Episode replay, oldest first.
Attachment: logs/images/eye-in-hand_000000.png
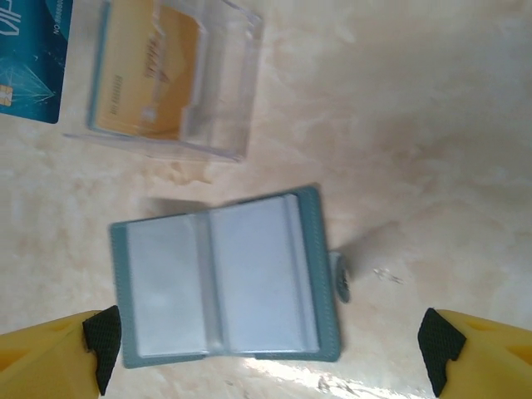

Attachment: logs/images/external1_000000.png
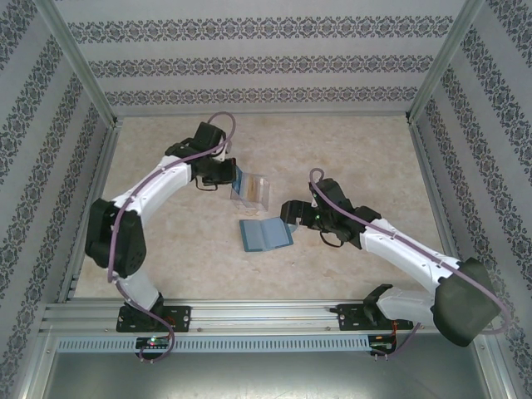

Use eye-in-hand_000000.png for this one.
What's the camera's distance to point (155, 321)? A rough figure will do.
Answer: 23 cm.
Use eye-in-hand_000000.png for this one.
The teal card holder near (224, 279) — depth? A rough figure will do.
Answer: 22 cm.
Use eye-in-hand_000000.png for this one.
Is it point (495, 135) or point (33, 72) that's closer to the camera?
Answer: Point (495, 135).
